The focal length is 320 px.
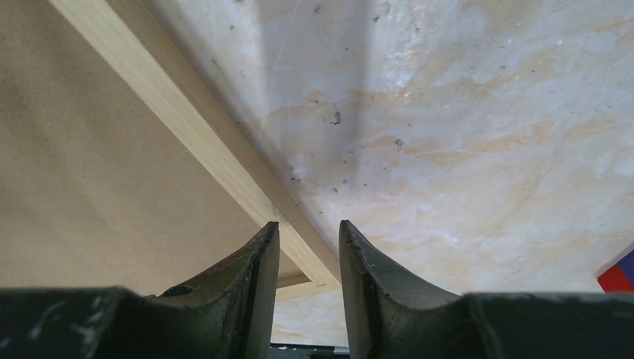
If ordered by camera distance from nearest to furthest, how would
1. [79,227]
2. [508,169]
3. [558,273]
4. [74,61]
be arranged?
[74,61]
[508,169]
[79,227]
[558,273]

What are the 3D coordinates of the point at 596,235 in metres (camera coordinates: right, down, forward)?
(0.157, 0.030, 0.179)

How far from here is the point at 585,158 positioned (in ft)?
0.46

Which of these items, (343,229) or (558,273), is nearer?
(343,229)

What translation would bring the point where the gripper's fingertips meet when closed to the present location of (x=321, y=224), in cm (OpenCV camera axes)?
(0.6, 0.3, 3.0)

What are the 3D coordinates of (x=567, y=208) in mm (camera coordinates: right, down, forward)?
(129, 14, 164)

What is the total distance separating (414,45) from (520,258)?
0.518ft

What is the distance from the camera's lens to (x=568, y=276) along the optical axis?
21.1 cm

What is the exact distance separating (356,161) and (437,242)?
81 millimetres

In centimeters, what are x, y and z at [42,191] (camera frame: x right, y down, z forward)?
(-13.8, 0.5, 16.0)

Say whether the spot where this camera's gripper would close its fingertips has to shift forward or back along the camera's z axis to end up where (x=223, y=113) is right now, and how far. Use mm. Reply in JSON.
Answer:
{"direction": "back", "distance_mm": 20}

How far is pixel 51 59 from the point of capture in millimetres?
111

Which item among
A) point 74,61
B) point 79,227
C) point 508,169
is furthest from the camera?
point 79,227

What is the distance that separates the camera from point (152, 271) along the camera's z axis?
20.9 cm

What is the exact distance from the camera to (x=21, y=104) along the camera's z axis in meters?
0.12

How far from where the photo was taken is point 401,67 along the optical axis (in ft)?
0.38

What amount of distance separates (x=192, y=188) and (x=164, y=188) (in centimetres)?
1.4

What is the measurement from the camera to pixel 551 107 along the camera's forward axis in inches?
4.90

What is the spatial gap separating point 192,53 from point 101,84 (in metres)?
0.04

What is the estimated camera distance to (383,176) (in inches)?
6.02

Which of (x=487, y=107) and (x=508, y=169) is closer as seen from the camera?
(x=487, y=107)

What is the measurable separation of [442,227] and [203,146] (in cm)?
13.2

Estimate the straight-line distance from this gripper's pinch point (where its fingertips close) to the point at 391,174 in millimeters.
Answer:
45

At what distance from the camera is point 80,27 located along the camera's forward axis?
0.299ft

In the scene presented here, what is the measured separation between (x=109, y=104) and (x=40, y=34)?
28mm

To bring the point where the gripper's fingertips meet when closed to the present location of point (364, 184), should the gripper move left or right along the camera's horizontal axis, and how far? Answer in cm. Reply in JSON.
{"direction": "right", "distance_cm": 2.7}

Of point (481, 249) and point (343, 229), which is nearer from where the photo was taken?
point (343, 229)
